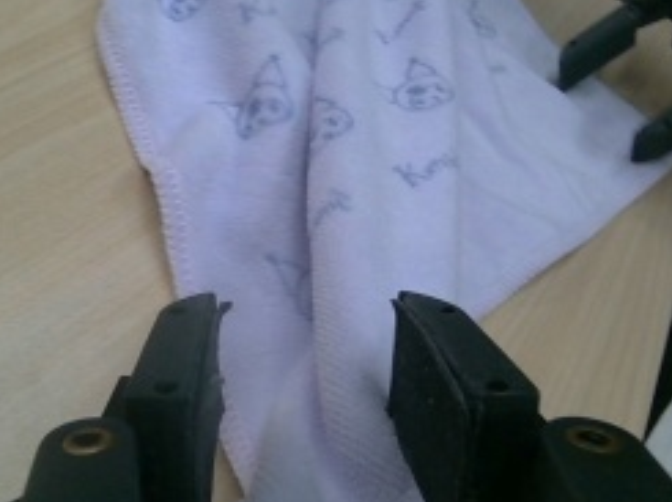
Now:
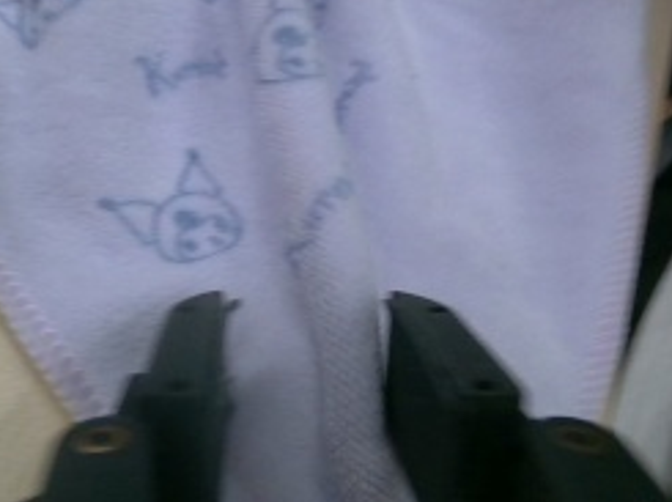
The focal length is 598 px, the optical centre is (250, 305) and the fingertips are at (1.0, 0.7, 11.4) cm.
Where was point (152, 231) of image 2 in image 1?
[295, 287]
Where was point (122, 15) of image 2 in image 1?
[307, 128]
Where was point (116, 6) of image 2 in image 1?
[303, 122]
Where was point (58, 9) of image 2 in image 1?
[273, 119]
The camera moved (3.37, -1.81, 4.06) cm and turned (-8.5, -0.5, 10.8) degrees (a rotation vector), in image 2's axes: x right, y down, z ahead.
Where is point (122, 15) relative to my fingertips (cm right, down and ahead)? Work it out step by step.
In image 1: (307, 128)
Lens distortion: small
Without the rotation = (307, 128) rotated by (8.5, 0.5, -10.8) degrees = (271, 18)
Shift in x = 271 - 122 = 149 px
Pixels from centre = 271 - 250 = 21 px
Depth = (focal length * move right - pixels from centre * move ahead) / shift = (598 * 3.37 - 21 * 4.06) / 149 = (2015.26 - 85.26) / 149 = 1930 / 149 = 13.0 cm
Right of the camera = (x - centre x) * depth / focal length = (122 - 250) * 13.0 / 598 = -2.8 cm
Down from the camera = (y - centre y) * depth / focal length = (15 - 305) * 13.0 / 598 = -6.3 cm
From the fingertips = (right, down, depth) - fingertips = (-2.8, -6.3, 13.0) - (1.0, 0.7, 11.4) = (-3.8, -7.0, 1.6) cm
If I closed now, would that point be between the fingertips? no
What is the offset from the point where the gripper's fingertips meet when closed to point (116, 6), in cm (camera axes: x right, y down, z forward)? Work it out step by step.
In image 1: (303, 122)
Lens distortion: small
Without the rotation = (303, 122) rotated by (8.5, 0.5, -10.8) degrees = (266, 12)
Shift in x = 266 - 116 = 150 px
Pixels from centre = 266 - 250 = 16 px
Depth = (focal length * move right - pixels from centre * move ahead) / shift = (598 * 3.37 - 16 * 4.06) / 150 = (2015.26 - 64.96) / 150 = 1950.3 / 150 = 13.0 cm
Right of the camera = (x - centre x) * depth / focal length = (116 - 250) * 13.0 / 598 = -2.9 cm
Down from the camera = (y - centre y) * depth / focal length = (6 - 305) * 13.0 / 598 = -6.5 cm
From the fingertips = (right, down, depth) - fingertips = (-2.9, -6.5, 13.0) - (1.0, 0.7, 11.4) = (-3.9, -7.2, 1.6) cm
If I closed now, would that point be between the fingertips? no
